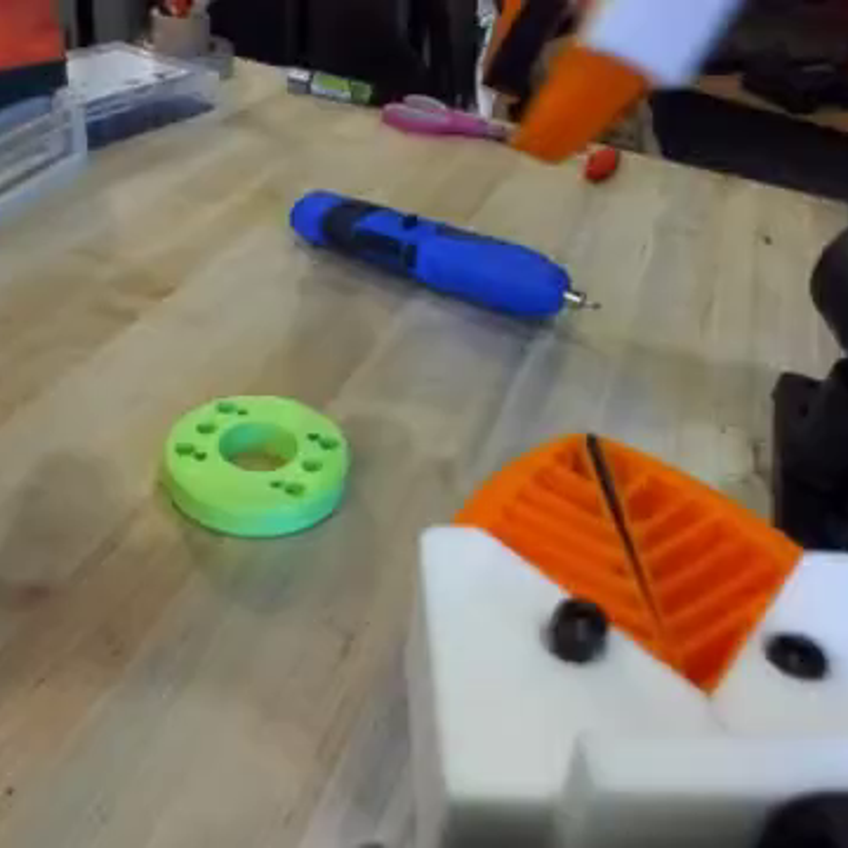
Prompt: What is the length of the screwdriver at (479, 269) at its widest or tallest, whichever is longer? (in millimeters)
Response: Looks like 229 millimeters.

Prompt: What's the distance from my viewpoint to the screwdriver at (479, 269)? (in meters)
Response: Its depth is about 0.561 meters.

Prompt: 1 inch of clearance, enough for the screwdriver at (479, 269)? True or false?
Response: False.

